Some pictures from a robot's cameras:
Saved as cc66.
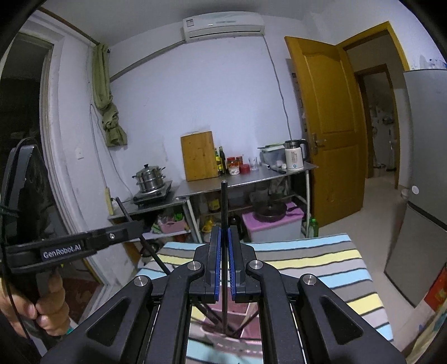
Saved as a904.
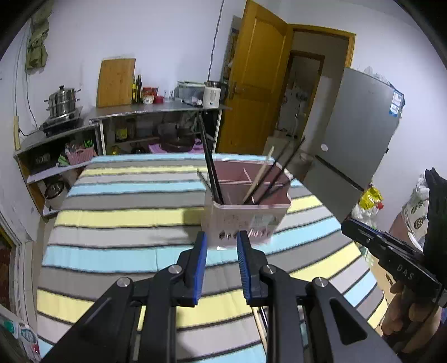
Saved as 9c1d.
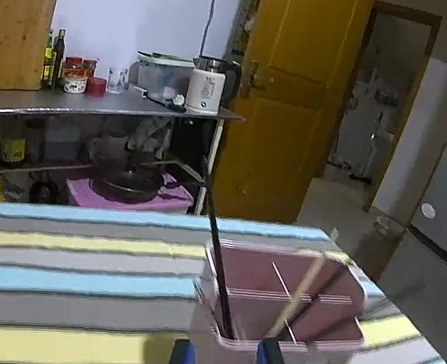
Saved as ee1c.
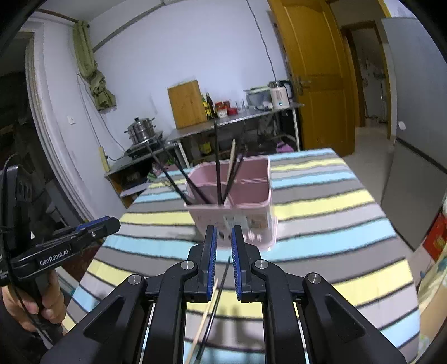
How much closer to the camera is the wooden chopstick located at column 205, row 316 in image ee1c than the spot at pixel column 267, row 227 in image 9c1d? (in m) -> 0.50 m
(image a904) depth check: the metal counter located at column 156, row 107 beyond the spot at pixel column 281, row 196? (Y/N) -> Y
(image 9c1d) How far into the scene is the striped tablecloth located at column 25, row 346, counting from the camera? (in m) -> 0.29 m
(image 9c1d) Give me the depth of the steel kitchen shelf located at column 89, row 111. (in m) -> 1.18 m
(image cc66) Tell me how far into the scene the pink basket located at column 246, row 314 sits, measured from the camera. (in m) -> 0.23 m
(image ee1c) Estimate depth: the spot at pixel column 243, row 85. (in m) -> 1.52 m
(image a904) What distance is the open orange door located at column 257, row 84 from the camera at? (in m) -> 1.55 m
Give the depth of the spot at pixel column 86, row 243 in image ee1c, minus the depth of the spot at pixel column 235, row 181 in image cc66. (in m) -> -1.25 m
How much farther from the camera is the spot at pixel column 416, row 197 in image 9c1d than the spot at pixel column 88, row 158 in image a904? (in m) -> 1.90 m
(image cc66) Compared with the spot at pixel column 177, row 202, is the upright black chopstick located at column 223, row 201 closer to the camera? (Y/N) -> Y
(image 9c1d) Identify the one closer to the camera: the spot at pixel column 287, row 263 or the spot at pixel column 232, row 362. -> the spot at pixel column 232, row 362
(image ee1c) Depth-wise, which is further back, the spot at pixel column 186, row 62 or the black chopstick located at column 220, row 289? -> the spot at pixel column 186, row 62
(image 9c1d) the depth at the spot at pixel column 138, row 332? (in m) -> 0.36 m
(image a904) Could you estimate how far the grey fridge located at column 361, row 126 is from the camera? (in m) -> 0.80 m
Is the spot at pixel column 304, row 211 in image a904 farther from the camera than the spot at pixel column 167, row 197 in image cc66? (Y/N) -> N
